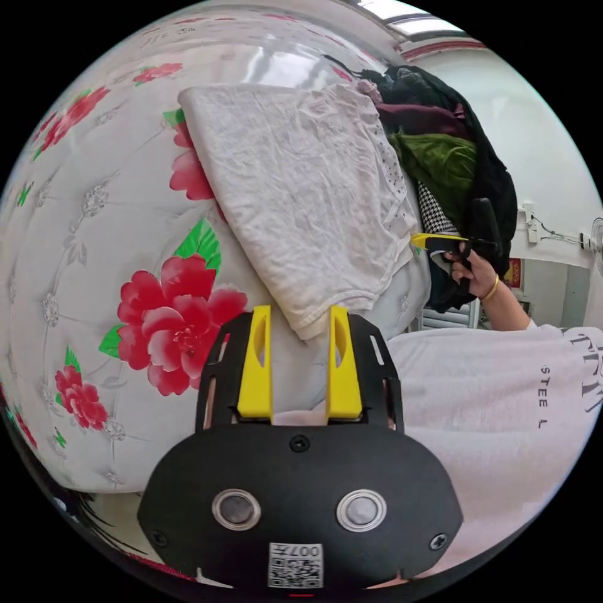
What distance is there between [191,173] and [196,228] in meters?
0.063

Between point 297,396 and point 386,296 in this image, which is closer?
point 297,396

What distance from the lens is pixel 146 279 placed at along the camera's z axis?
119 millimetres

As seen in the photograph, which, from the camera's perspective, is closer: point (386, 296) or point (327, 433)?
point (327, 433)

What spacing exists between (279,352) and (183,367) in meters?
0.105

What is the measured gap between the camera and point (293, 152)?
17.3 cm

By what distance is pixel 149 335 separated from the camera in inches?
4.90

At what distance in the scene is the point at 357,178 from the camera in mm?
233

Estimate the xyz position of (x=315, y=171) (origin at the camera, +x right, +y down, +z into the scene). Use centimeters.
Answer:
(1.5, -17.5, 19.0)

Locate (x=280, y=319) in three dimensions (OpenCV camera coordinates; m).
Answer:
(-0.025, 0.015, 0.193)

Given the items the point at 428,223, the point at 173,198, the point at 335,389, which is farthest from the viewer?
the point at 428,223

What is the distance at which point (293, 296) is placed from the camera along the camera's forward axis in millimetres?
184

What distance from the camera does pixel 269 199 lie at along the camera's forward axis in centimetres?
16.5

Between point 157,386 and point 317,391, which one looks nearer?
point 157,386

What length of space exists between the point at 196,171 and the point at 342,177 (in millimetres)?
194

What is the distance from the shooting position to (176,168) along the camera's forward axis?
115mm

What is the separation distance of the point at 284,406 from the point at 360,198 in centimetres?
31.8

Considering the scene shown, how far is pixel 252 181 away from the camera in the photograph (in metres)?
0.154

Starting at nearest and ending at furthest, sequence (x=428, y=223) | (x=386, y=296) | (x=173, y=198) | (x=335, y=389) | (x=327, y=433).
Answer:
(x=327, y=433)
(x=335, y=389)
(x=173, y=198)
(x=386, y=296)
(x=428, y=223)

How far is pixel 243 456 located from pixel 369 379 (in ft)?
0.194

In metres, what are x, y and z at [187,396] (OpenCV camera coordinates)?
(-0.119, 0.093, 0.144)

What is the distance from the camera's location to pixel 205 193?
137mm

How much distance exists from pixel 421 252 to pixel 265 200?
1.363 feet
